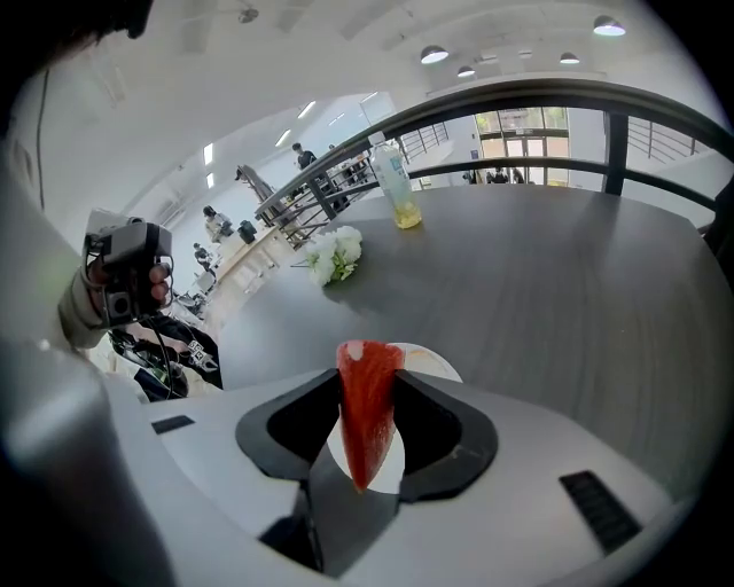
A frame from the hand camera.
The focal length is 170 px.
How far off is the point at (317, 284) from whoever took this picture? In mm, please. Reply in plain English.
Depth: 382 millimeters.
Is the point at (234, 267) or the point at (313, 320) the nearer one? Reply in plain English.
Going with the point at (313, 320).
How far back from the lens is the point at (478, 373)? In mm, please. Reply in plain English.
Somewhere near 150 millimeters.
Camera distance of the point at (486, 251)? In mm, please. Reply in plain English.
About 247 millimeters from the camera.
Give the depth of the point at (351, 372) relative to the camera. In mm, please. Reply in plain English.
The point at (351, 372) sits about 91 millimeters away.
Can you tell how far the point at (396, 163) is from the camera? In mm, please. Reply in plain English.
Maybe 297 millimeters.
